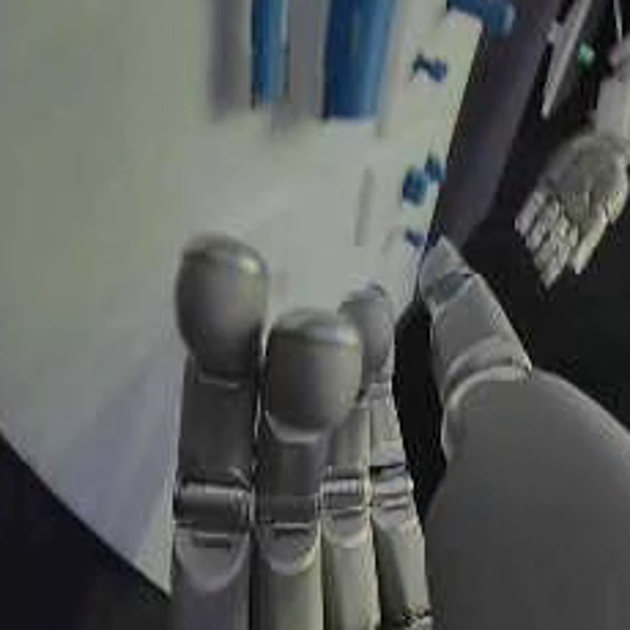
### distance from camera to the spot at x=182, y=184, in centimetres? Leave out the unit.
14.1

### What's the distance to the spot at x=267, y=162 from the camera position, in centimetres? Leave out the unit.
17.4

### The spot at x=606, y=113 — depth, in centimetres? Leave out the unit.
29.5

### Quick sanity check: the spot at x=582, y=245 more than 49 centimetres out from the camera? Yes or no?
no

